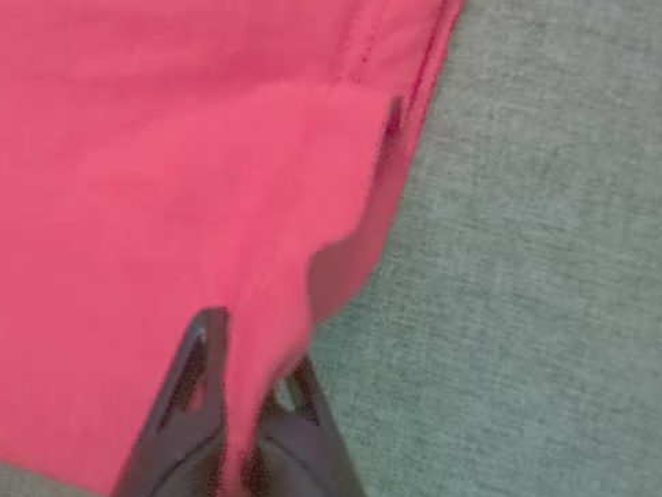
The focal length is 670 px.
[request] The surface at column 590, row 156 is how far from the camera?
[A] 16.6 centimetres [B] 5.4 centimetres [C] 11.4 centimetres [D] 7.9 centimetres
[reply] [A] 16.6 centimetres
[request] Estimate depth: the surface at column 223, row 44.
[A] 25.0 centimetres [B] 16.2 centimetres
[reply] [B] 16.2 centimetres
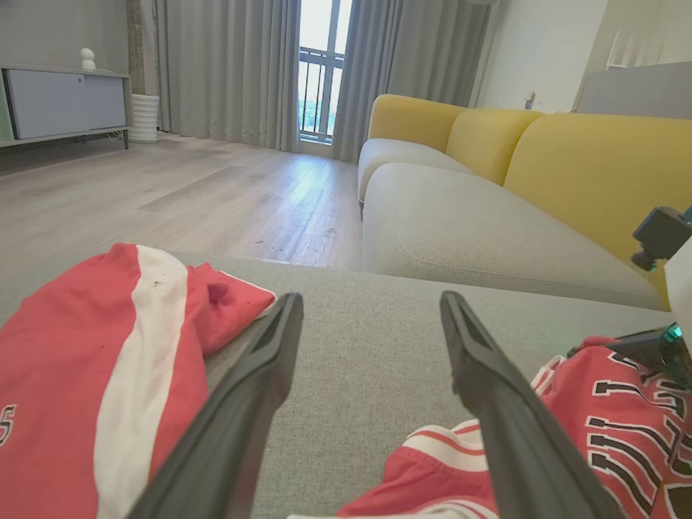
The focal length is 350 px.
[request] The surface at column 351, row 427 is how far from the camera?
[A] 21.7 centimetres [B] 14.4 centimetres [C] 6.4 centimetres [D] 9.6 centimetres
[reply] [A] 21.7 centimetres
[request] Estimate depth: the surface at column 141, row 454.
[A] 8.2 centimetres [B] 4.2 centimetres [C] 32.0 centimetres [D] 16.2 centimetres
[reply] [D] 16.2 centimetres
